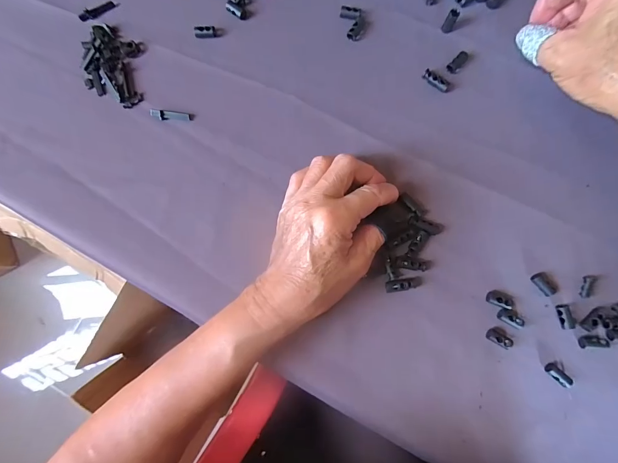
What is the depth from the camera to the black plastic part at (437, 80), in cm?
28.2
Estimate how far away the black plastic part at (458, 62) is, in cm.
28.4
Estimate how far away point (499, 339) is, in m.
0.26
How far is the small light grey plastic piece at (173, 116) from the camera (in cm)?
29.7
